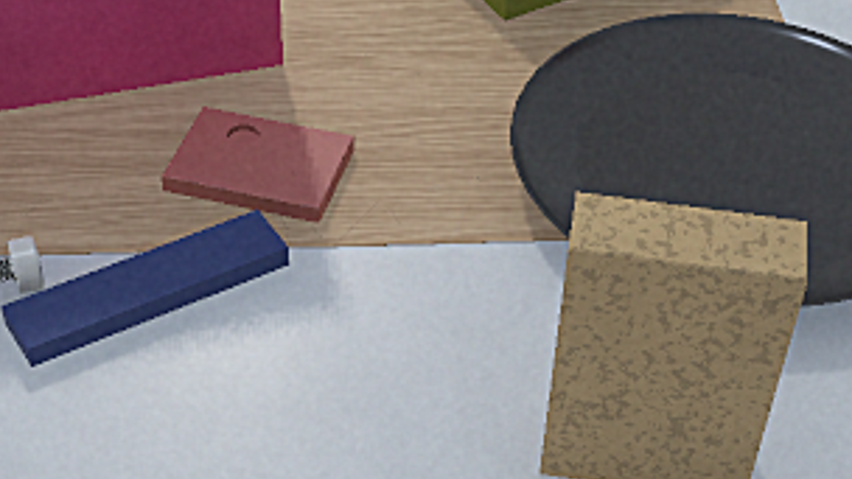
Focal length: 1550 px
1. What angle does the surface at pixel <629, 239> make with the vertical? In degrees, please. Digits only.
89
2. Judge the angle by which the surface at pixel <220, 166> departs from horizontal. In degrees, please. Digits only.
0
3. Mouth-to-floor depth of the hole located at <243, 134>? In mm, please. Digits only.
3
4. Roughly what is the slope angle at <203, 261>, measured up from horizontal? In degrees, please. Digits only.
1
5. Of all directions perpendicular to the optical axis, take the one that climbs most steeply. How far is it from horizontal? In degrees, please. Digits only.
47
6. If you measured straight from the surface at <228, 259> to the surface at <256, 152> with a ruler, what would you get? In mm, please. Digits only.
73
